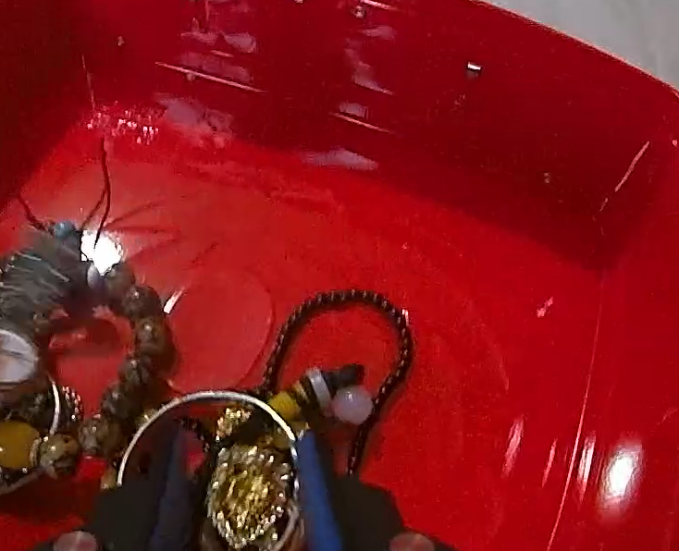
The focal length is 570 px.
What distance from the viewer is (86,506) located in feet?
0.443

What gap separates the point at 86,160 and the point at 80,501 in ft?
0.406

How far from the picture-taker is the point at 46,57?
0.663 feet

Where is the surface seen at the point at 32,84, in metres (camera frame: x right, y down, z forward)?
(-0.123, -0.081, 0.200)

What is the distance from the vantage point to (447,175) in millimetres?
203

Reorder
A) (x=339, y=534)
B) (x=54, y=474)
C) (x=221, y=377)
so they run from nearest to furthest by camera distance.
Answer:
(x=339, y=534) < (x=54, y=474) < (x=221, y=377)

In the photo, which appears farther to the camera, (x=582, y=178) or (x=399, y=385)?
(x=582, y=178)

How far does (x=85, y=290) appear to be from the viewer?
6.37 inches

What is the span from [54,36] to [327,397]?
184mm

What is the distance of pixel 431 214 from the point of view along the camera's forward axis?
199 mm

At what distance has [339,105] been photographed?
0.661 feet

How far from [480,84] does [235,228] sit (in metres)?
0.096

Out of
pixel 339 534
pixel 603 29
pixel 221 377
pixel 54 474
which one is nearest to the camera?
pixel 339 534

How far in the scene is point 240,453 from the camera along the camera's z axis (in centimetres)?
13.5

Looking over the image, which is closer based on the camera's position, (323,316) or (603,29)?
(323,316)

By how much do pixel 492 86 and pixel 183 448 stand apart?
5.72 inches

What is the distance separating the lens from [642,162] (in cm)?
16.9

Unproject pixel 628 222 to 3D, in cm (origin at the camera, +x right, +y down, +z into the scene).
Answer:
(10.1, -1.9, 17.9)

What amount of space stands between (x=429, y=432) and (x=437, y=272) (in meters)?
0.054

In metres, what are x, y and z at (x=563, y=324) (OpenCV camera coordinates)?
(0.077, 0.016, 0.184)

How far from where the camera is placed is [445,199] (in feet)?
0.662

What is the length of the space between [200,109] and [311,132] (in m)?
0.045

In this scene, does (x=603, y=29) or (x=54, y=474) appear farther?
(x=603, y=29)
